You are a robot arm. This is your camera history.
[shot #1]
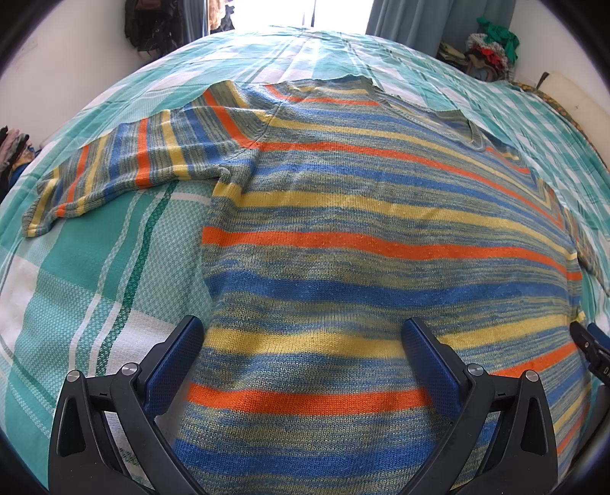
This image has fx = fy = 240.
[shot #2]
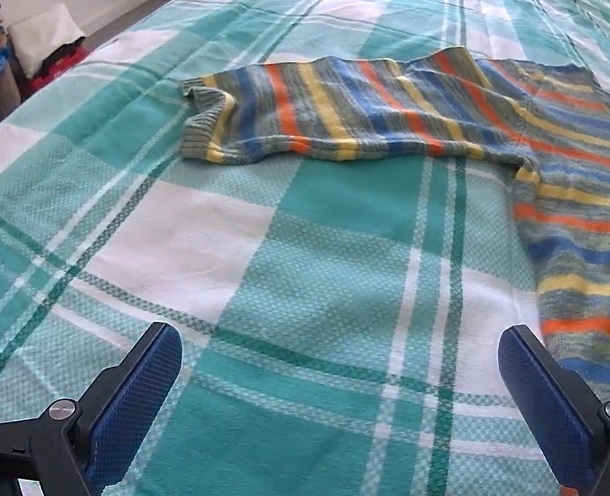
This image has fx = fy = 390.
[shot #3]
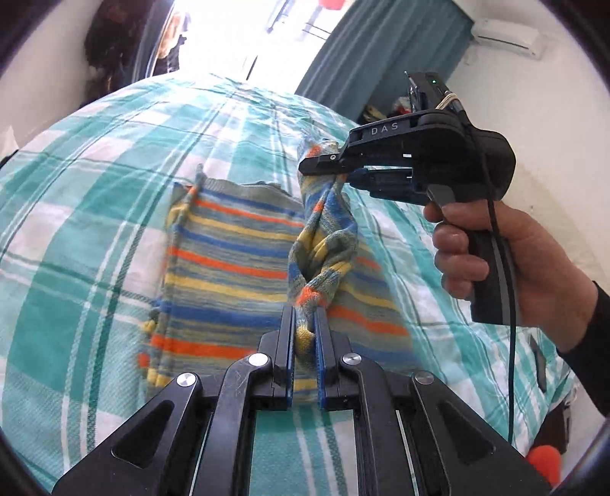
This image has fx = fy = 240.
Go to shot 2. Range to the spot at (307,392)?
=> 5.0 inches
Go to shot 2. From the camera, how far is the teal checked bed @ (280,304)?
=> 5.9 inches
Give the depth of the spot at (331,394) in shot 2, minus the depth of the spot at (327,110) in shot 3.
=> -37.4 inches
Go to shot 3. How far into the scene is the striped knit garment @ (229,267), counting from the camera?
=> 7.6 inches
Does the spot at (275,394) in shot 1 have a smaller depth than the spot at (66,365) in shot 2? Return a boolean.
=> true
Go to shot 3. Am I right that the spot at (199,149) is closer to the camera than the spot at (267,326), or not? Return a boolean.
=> false
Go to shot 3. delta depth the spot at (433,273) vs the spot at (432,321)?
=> 3.4 inches
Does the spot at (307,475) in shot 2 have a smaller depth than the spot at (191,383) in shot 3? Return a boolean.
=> false
